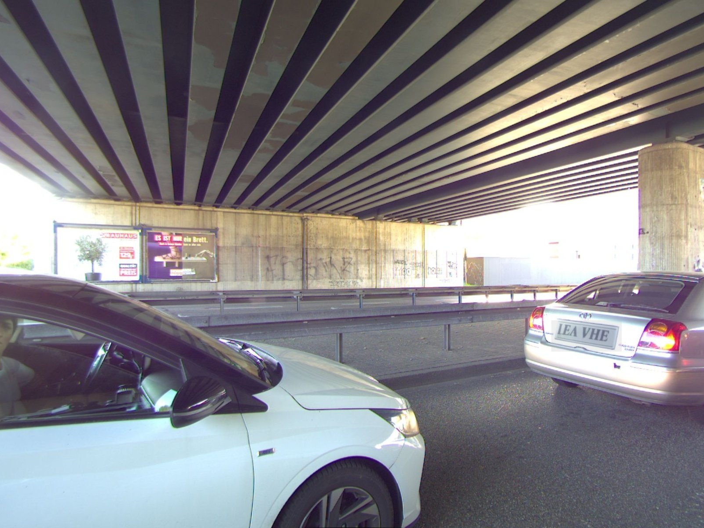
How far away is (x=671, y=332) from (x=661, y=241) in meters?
10.1

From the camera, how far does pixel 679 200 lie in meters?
12.1

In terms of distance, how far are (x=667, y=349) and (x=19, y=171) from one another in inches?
849

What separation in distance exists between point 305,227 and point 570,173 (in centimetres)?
1550

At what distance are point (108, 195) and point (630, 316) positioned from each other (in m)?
24.6

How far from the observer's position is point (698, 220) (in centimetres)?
1264

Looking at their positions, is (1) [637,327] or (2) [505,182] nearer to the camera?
(1) [637,327]

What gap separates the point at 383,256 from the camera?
30.7 metres

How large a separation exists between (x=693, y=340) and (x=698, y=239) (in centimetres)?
1111

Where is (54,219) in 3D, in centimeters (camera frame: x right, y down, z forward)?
(-1400, -201, 2050)

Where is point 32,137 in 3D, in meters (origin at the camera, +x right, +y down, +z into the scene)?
(-9.44, -3.58, 12.90)

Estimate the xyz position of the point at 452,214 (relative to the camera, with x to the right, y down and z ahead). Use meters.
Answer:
(7.57, -3.59, 32.47)

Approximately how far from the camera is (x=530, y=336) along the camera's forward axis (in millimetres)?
4906

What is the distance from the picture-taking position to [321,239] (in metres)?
28.3

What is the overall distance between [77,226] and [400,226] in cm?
1979

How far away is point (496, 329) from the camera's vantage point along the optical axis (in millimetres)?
8873

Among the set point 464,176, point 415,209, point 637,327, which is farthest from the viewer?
point 415,209

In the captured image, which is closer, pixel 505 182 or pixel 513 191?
pixel 505 182

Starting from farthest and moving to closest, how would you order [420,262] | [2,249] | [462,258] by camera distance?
[2,249] > [462,258] > [420,262]

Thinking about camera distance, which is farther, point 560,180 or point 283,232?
point 283,232

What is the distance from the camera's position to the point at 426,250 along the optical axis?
32.7m

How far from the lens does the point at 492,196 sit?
2419 cm

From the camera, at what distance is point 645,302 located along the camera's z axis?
4351 mm
